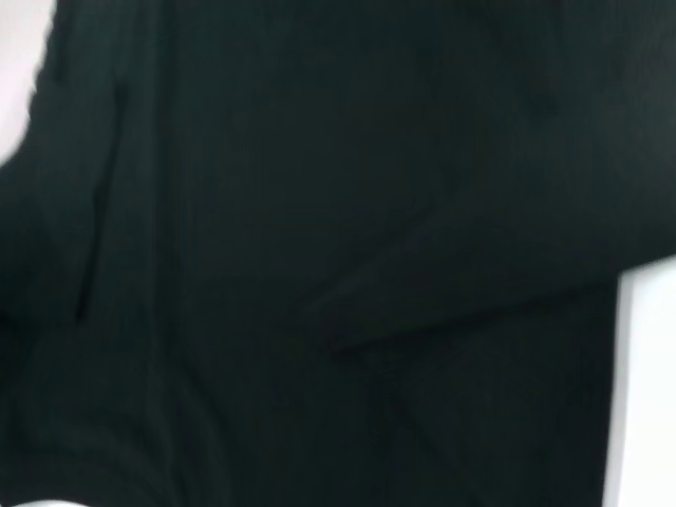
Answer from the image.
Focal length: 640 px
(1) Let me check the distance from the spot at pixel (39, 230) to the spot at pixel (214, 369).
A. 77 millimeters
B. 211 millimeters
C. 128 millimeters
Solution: B.
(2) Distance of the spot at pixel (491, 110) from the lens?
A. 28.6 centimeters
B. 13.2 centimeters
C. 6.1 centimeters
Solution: A.
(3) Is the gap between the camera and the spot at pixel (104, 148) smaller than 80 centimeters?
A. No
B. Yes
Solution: B.
